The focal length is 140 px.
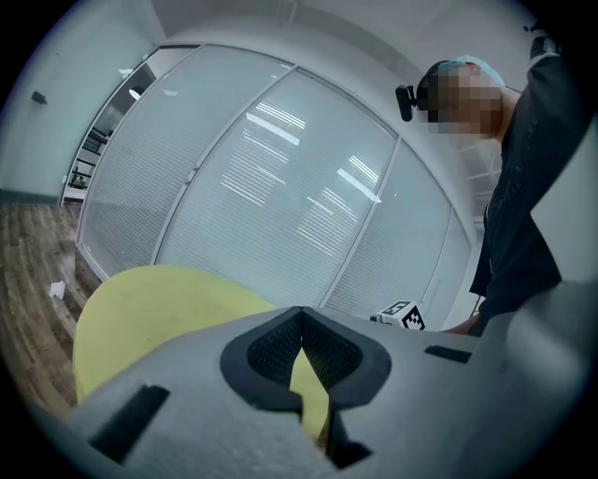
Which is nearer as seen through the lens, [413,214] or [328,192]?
[328,192]

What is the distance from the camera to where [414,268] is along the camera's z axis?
3.377 feet

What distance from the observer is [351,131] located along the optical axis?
87.6 cm

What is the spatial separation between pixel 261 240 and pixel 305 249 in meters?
0.263

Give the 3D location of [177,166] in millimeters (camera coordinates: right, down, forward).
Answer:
(-755, -437, 654)

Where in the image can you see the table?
(158,308)

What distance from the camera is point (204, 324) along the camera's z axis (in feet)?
1.192

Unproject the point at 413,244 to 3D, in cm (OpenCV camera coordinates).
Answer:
(97.3, 6.0, 101.5)

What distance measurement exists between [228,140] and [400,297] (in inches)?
68.56

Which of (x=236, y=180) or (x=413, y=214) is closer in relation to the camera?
(x=236, y=180)

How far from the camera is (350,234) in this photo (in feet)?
2.940

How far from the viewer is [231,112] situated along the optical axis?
2.280ft

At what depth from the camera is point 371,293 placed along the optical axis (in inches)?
37.16

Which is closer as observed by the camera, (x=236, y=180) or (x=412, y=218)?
(x=236, y=180)

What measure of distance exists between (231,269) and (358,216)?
0.870 m

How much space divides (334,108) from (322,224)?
934 millimetres

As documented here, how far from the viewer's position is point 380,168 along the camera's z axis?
0.930m

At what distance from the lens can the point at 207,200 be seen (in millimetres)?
724
